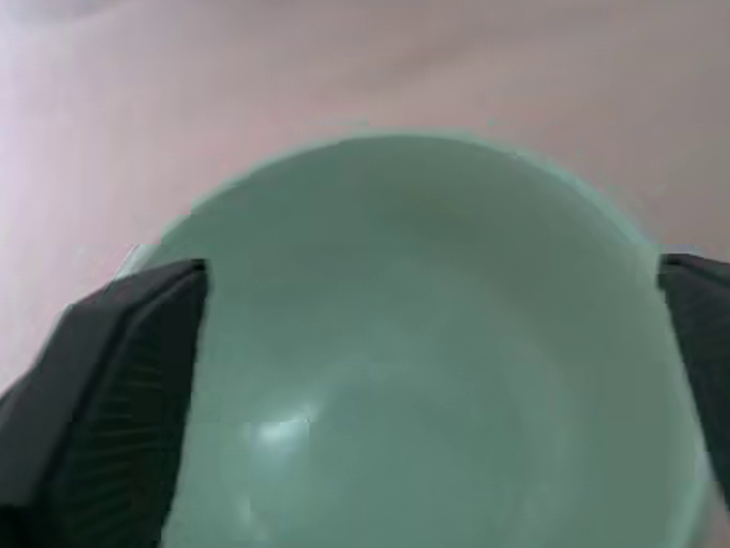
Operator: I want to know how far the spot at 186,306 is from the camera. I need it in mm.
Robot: The spot at 186,306 has a depth from the camera of 91 millimeters.
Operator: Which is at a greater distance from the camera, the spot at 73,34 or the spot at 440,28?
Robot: Of the spot at 73,34 and the spot at 440,28, the camera is farther from the spot at 73,34.
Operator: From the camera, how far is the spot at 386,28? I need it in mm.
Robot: Seen from the camera, the spot at 386,28 lies at a depth of 271 millimeters.
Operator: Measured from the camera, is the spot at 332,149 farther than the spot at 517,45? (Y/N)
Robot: N
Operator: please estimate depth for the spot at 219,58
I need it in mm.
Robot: The range from the camera to the spot at 219,58 is 299 millimeters.
